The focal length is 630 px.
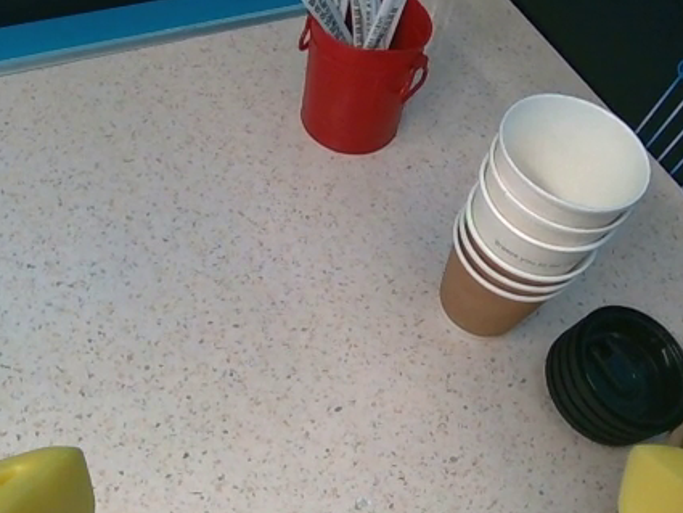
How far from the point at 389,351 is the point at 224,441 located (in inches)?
5.27

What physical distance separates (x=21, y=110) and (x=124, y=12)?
0.550 feet

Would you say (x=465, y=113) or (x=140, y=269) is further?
(x=465, y=113)

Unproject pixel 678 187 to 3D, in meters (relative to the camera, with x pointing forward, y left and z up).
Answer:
(0.602, -0.327, 0.067)

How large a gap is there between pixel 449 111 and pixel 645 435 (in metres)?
0.341

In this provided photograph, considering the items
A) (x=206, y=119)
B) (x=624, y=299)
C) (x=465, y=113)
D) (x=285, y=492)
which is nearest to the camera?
(x=285, y=492)

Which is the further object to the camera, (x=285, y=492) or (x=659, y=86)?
(x=659, y=86)

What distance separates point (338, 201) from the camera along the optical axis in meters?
0.533

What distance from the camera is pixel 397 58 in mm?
476

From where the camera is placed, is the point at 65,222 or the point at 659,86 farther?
the point at 659,86

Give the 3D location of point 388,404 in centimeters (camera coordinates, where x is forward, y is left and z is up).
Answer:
(44.5, -3.3, -10.4)

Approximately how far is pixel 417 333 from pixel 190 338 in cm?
16.7

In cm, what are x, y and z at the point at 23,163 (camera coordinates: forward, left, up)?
(50.8, 25.8, 7.6)

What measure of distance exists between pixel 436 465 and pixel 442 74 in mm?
393

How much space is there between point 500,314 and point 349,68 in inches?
8.56

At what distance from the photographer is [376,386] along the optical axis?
450mm

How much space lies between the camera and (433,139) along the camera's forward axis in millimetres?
588

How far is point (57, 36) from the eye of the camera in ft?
1.984

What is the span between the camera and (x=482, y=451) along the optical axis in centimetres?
43.6

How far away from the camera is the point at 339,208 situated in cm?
53.0

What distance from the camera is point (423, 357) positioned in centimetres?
46.8

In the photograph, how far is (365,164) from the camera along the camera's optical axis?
55.9 centimetres

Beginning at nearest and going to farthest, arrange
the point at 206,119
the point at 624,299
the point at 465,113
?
the point at 624,299 < the point at 206,119 < the point at 465,113
